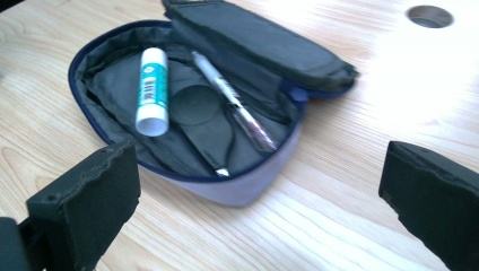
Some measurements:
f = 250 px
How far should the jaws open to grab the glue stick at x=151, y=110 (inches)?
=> Around 0.9 inches.
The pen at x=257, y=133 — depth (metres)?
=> Around 0.204 metres.
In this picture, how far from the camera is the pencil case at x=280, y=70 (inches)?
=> Around 7.8 inches.
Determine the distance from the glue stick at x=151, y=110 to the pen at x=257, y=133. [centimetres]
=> Around 8.7 centimetres.
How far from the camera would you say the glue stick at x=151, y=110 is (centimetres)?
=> Around 19.7 centimetres.
